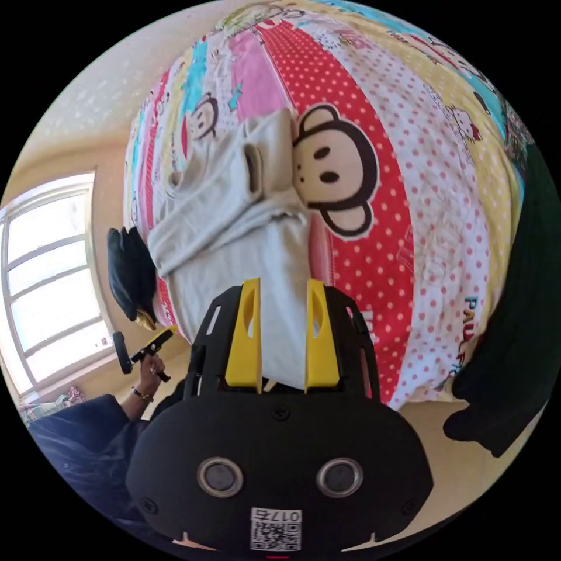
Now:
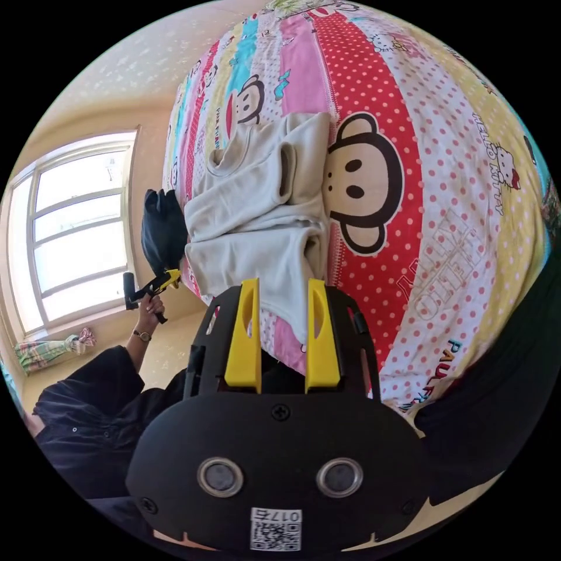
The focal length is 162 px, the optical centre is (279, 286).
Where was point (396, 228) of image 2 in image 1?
[381, 203]
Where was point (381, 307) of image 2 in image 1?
[387, 288]
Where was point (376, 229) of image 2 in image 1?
[360, 208]
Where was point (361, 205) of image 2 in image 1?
[339, 189]
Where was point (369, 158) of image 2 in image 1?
[336, 142]
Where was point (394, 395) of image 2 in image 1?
[428, 378]
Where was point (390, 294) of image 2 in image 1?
[393, 270]
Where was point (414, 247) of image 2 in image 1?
[404, 216]
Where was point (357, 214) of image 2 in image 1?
[337, 199]
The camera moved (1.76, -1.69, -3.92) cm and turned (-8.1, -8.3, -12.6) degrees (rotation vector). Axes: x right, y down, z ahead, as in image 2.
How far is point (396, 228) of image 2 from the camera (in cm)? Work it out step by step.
Same point in image 1: (381, 203)
Lens distortion: too large to triangulate
Estimated depth ≈ 16.0 cm
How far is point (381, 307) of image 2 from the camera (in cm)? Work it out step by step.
Same point in image 1: (387, 288)
Lens distortion: too large to triangulate
Estimated depth ≈ 19.3 cm
